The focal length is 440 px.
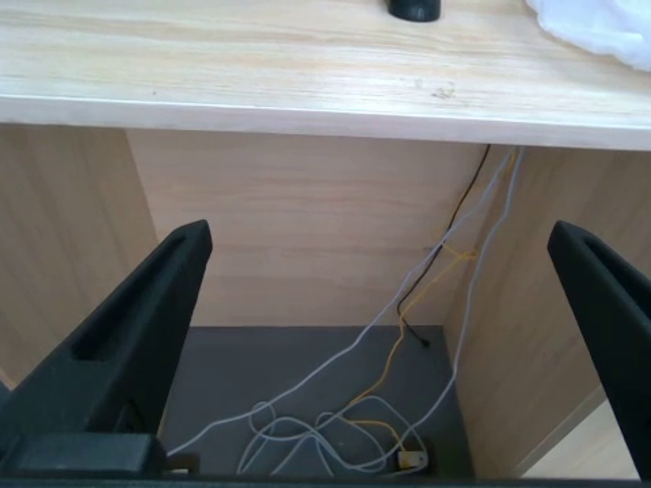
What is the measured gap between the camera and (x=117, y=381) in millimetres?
80

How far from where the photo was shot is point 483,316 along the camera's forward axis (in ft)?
3.221

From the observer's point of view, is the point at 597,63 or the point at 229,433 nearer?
the point at 597,63

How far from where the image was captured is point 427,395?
1117 mm

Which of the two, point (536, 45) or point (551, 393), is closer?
point (536, 45)

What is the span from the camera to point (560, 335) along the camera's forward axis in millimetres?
708

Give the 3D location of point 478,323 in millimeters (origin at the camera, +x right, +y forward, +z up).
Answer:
(353, 1014, -186)

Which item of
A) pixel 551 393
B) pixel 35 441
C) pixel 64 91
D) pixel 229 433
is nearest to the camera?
pixel 35 441

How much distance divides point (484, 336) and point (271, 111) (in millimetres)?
833

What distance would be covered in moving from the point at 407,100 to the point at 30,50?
28.5 centimetres

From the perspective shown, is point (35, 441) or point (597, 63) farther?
point (597, 63)

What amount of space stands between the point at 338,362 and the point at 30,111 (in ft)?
3.193

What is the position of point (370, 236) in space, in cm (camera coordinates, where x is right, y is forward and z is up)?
(10.2, 99.9, 1.4)

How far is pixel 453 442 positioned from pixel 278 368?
0.471 m

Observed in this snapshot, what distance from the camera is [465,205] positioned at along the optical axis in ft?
3.040

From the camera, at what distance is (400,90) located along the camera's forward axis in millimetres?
315

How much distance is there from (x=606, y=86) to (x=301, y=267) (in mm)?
800

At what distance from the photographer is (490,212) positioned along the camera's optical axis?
93.3 cm

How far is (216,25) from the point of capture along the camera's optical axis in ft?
1.212

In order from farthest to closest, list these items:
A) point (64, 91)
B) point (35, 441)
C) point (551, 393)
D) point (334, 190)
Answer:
point (334, 190) > point (551, 393) > point (64, 91) > point (35, 441)

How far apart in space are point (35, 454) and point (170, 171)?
859 mm

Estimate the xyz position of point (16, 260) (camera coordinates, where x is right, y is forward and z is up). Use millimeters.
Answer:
(-361, 539, -20)

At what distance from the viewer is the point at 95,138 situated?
0.709 m
